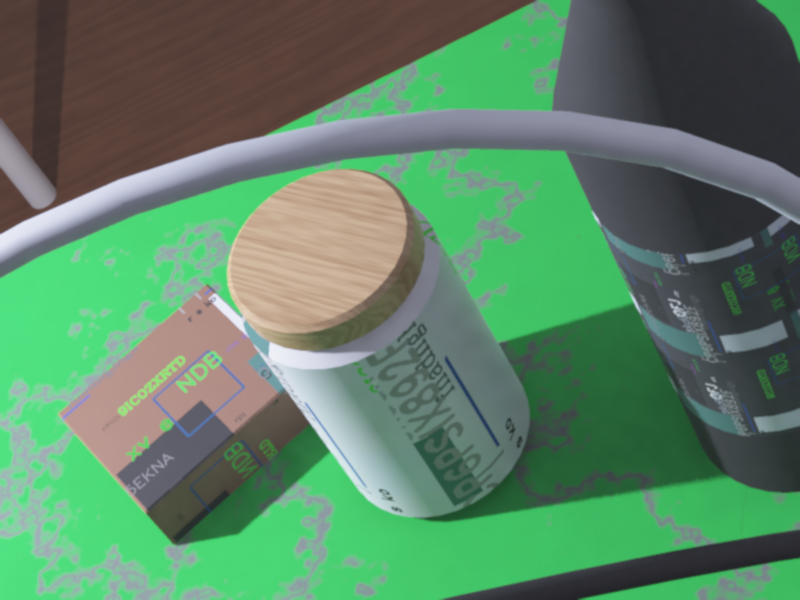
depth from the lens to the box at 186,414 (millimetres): 852
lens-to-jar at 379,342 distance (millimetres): 727
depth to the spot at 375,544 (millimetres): 819
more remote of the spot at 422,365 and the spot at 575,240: spot at 575,240
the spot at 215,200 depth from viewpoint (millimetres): 953
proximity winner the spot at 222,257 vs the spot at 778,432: spot at 778,432
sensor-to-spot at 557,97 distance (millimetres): 649
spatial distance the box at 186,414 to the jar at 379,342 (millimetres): 151
